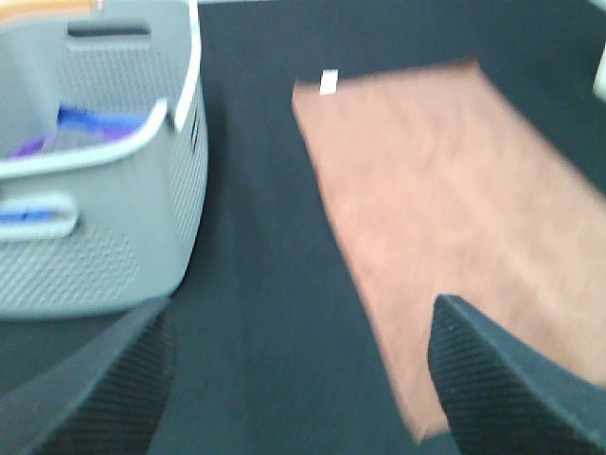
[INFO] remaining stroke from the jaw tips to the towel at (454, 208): 15.4 in.
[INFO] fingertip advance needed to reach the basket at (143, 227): 9.8 in.
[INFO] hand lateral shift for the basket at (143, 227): Left by 4.9 in.
